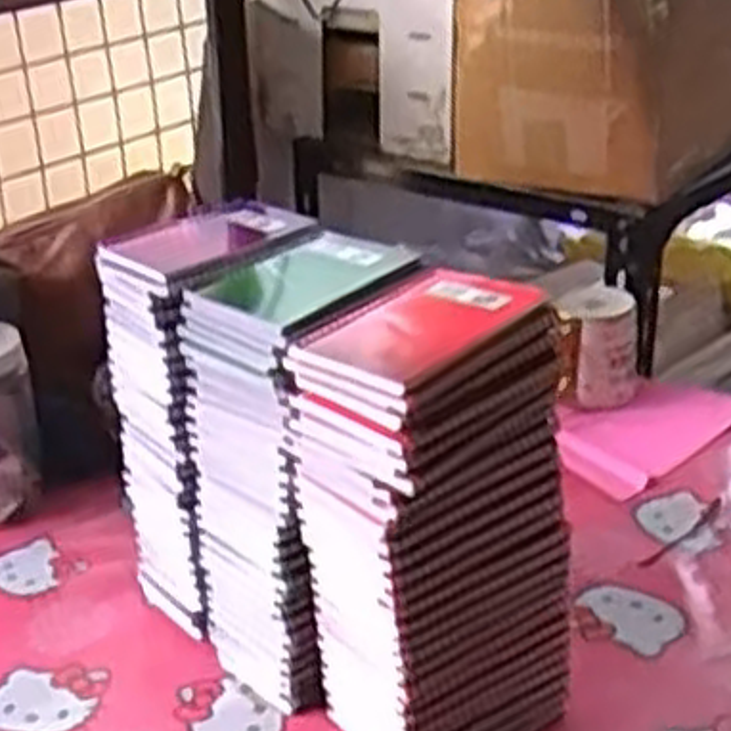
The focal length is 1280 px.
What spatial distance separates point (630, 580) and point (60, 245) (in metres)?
0.634

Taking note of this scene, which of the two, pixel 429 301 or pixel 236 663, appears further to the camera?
pixel 236 663

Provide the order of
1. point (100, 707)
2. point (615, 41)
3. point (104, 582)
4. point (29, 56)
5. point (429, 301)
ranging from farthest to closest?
1. point (29, 56)
2. point (615, 41)
3. point (104, 582)
4. point (100, 707)
5. point (429, 301)

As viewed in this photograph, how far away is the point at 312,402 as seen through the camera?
0.709 metres

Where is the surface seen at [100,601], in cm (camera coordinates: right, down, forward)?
(-20.1, 17.9, 96.3)

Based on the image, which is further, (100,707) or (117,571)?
(117,571)

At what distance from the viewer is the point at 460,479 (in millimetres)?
709

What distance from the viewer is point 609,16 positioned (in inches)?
45.65

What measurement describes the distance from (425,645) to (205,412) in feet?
0.641

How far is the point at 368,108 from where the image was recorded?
1448 mm

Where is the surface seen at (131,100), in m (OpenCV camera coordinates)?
(-0.257, -0.291, 1.383)

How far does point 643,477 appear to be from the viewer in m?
1.086

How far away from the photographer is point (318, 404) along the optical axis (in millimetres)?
705

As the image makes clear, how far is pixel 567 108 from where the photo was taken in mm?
1212

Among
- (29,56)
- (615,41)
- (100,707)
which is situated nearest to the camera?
(100,707)

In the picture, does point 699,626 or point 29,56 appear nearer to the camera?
point 699,626

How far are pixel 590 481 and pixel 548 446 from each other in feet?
1.152

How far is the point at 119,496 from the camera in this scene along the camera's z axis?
3.604 feet

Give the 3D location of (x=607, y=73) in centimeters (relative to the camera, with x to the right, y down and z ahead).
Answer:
(21.9, -26.6, 118.3)

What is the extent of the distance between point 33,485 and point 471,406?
20.57 inches

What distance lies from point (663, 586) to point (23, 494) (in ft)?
1.709

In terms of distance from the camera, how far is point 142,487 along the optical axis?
919mm

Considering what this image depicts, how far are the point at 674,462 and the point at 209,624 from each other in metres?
0.435
